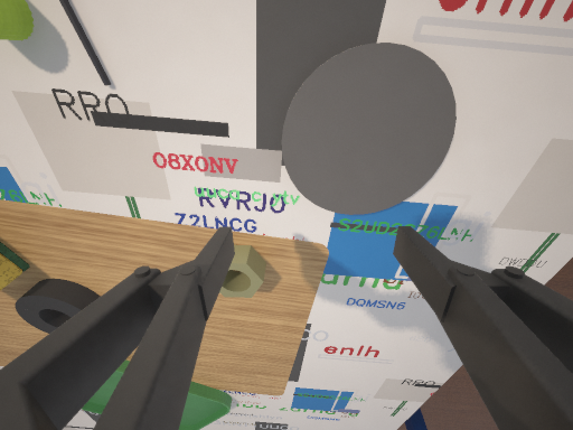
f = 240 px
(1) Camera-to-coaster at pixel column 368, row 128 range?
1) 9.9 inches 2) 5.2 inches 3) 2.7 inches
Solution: 2)
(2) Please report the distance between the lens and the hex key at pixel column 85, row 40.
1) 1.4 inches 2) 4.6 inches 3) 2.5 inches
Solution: 2)
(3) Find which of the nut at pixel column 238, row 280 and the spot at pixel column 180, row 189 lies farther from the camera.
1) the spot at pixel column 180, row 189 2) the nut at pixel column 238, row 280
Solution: 2)
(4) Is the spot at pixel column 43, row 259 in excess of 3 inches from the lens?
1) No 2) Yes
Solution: 2)
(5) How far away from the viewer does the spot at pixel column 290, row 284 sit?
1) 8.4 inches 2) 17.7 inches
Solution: 1)
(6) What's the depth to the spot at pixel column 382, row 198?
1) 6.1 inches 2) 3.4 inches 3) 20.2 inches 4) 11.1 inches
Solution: 1)
